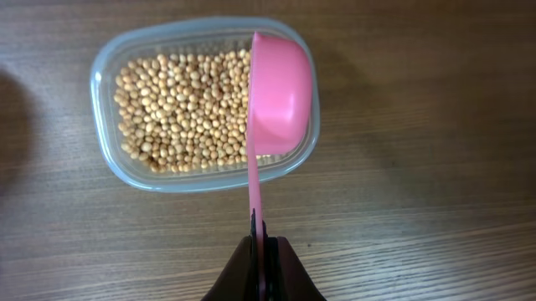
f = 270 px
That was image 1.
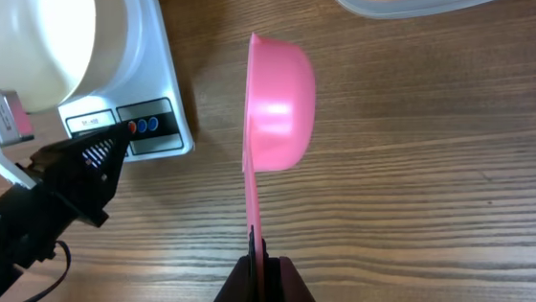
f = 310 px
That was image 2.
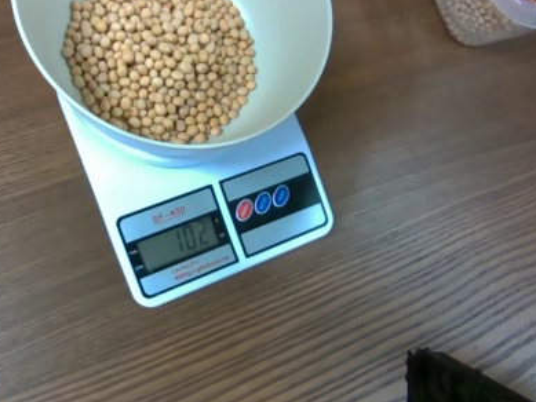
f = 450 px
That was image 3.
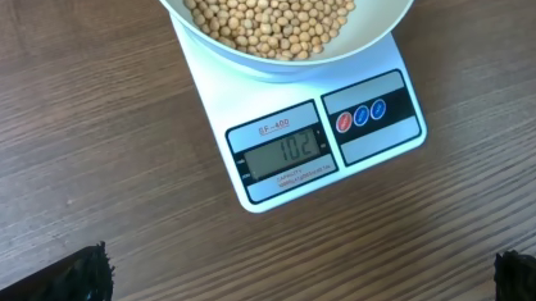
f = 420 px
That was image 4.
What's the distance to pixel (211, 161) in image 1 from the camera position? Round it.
23 centimeters
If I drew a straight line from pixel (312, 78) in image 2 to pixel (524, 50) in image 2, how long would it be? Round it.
21 centimeters
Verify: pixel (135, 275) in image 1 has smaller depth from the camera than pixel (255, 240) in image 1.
no
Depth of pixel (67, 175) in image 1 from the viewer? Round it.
26 centimeters
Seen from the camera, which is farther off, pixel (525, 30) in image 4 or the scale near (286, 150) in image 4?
pixel (525, 30) in image 4
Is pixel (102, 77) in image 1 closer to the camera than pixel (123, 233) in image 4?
yes
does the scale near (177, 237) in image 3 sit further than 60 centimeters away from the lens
no
